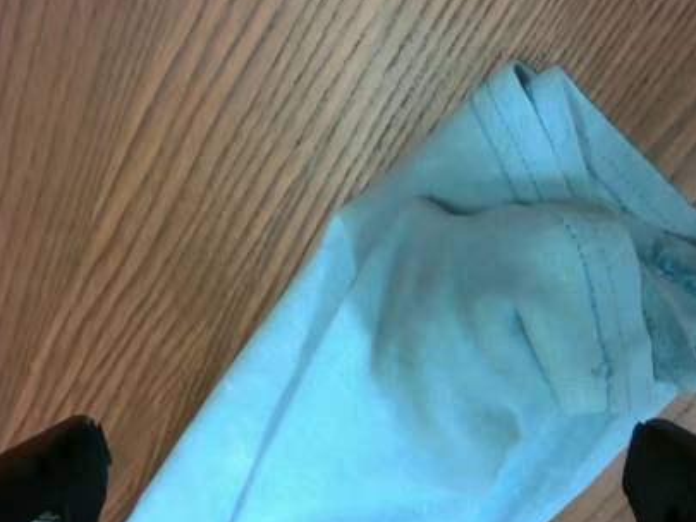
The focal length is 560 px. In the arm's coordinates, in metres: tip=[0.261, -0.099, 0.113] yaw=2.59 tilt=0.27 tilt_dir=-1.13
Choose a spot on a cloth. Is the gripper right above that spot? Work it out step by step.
Cloth: at (521, 296)
Where the gripper would land: (426, 286)
Offset right in the image ≈ 0.027 m
Offset up in the image ≈ 0.002 m
Image right, in the arm's axes = (cos(yaw), sin(yaw)) = (cos(2.59), sin(2.59)) = (-0.852, 0.524)
Image up, in the arm's axes = (-sin(yaw), cos(yaw)) = (-0.524, -0.852)
Move = offset right × image right + offset up × image up = 0.027 × (-0.852, 0.524) + 0.002 × (-0.524, -0.852) = (-0.024, 0.012) m
New position = tip + move = (0.261, -0.099) + (-0.024, 0.012) = (0.237, -0.087) m
Length of the move = √((-0.024)² + 0.012²) = 0.027 m
Lined up (within 0.02 m)? 0.027 ≥ 0.02, so no
